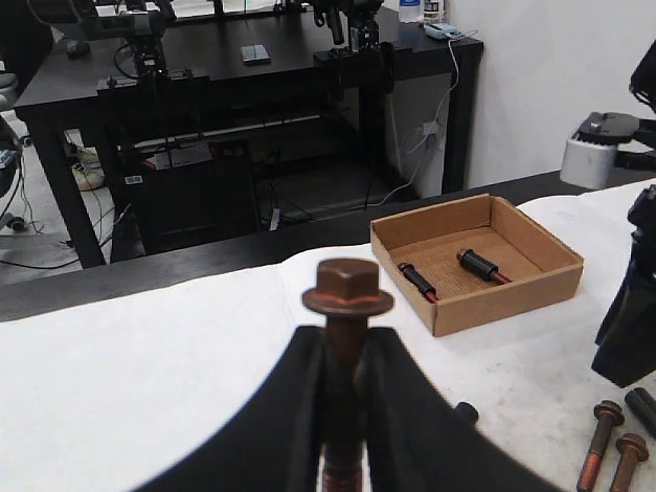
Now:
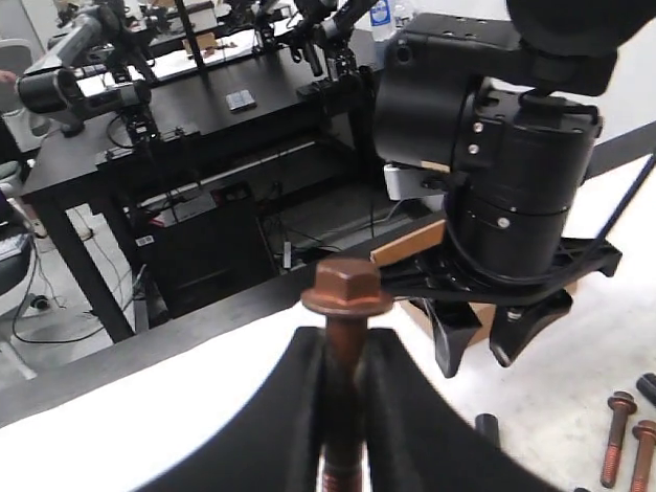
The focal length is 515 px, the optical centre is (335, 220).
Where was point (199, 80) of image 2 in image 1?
[215, 27]
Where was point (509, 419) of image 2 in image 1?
[489, 410]
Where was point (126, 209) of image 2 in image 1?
[119, 147]
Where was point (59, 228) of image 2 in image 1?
[48, 148]
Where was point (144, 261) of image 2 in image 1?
[130, 200]
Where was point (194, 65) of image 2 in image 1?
[212, 12]
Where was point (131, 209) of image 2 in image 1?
[124, 148]
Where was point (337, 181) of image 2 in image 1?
[336, 158]
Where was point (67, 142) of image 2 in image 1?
[70, 63]
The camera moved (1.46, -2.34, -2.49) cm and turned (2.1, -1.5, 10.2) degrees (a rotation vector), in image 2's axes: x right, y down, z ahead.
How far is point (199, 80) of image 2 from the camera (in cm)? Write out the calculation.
In image 1: (215, 27)
Lens distortion: small
Without the rotation = (215, 27) rotated by (-2.1, 1.5, -10.2) degrees = (200, 72)
Shift in y = 72 - 80 = -8 px, too small to triangulate
Depth ≈ 190.2 cm
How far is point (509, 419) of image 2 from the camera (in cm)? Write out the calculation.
In image 1: (489, 410)
Lens distortion: small
Without the rotation = (489, 410) rotated by (-2.1, 1.5, -10.2) degrees = (540, 401)
Shift in x = 540 - 509 = 31 px
Pixels from centre = 540 - 335 = 205 px
Depth = (focal length * move right - pixels from centre * move ahead) / shift = (515 * 1.46 - 205 * (-2.49)) / 31 = (751.9 - (-510.45)) / 31 = 1262.35 / 31 = 40.7 cm
